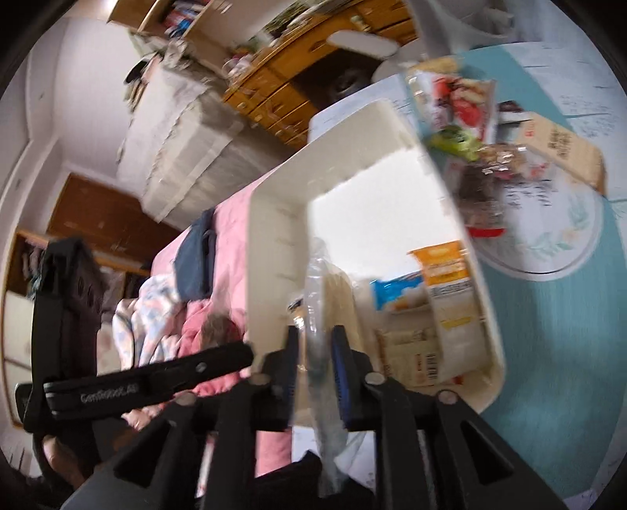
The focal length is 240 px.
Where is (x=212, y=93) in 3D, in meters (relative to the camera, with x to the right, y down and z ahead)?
(-0.600, -1.036, 1.033)

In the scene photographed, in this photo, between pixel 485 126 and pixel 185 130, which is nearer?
pixel 485 126

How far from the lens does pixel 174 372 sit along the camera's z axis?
99 mm

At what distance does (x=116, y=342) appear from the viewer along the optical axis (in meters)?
0.907

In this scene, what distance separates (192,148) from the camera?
1213 millimetres

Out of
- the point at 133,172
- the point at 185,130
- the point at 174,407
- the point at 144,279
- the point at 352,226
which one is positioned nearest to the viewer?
the point at 174,407

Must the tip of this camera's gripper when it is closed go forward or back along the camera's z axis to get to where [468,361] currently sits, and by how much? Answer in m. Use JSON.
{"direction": "forward", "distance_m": 0.032}

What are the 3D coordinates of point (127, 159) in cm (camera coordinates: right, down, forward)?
(-168.0, -98.6, 148.7)

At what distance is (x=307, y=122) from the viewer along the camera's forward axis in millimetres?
1163

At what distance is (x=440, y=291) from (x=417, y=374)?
0.088 m

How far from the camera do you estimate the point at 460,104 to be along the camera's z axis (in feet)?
0.578

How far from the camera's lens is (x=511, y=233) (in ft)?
0.581

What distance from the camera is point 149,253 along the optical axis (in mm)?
2733

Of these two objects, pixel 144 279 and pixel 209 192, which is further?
pixel 144 279

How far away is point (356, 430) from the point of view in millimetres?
67

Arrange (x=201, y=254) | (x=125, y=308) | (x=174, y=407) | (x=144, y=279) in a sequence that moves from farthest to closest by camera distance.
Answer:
(x=144, y=279), (x=125, y=308), (x=201, y=254), (x=174, y=407)

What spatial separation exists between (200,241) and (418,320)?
87.3 centimetres

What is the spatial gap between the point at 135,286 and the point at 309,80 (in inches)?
108.28

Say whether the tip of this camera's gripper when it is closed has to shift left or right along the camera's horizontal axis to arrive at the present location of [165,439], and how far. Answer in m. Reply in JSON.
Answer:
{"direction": "left", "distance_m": 0.047}

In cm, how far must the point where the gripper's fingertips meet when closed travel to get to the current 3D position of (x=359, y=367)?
4.4

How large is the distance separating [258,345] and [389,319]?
15.4 cm

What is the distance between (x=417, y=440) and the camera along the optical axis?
0.049 metres

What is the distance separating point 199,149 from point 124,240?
2.273 m

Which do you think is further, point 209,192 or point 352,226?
point 209,192

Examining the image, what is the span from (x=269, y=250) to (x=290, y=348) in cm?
25.6

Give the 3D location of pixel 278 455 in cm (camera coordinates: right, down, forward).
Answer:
(-9.0, 46.2, 46.3)

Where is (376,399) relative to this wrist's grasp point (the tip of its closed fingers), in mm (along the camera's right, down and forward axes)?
(20, 8, -57)
